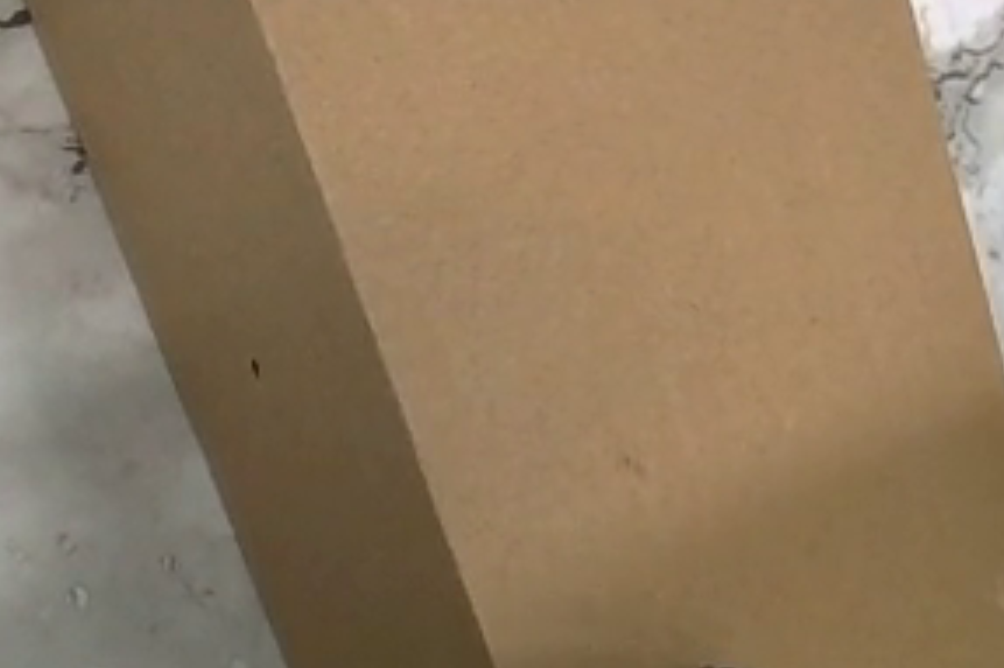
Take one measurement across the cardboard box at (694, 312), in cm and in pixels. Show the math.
True span ≈ 9.9 cm
Edge pixels: (225, 497), (960, 208)
Apparent span = sqrt((960 - 225)^2 + (497 - 208)^2) = 790 px
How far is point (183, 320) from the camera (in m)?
0.16
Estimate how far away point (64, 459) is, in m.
0.16
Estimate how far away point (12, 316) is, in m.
0.16
